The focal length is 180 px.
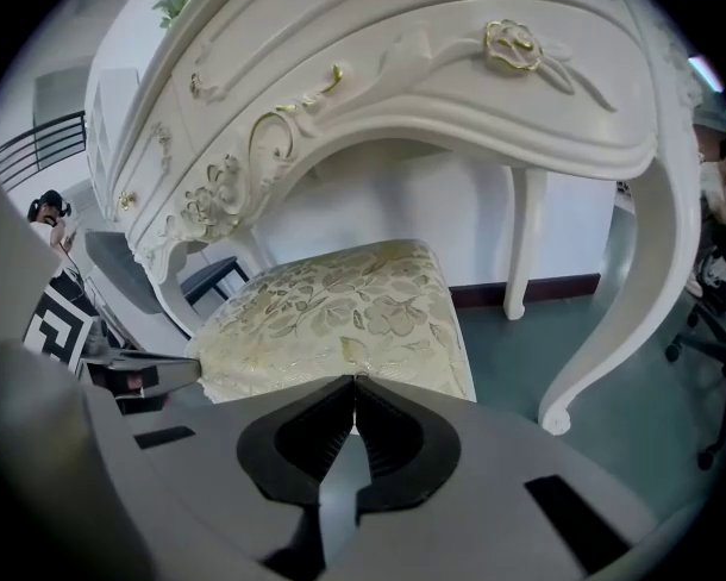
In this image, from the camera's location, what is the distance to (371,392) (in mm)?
85

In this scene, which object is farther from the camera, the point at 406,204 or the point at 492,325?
the point at 492,325

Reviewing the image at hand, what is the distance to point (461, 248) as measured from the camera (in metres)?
0.526

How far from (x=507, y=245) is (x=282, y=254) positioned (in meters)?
0.830

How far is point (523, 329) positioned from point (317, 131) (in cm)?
73.0

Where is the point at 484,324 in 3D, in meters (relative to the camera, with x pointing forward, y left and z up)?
(0.559, -0.428, -0.120)

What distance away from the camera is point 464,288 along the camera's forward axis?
601mm

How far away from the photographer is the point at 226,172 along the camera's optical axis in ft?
0.367

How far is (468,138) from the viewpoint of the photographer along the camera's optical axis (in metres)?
0.064

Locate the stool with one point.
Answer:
(338,310)

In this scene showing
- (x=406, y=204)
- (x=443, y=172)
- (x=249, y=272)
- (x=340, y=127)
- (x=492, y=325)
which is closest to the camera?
(x=340, y=127)

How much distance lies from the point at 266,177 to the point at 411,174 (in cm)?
45.2

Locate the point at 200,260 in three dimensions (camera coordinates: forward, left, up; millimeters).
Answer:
(838, 959, 177)

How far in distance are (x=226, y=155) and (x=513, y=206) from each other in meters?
0.636

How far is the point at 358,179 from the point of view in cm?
47.2

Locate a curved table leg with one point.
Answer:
(631, 314)

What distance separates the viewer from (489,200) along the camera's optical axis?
0.417 metres

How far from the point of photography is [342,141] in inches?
3.56

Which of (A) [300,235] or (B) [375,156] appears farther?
(A) [300,235]
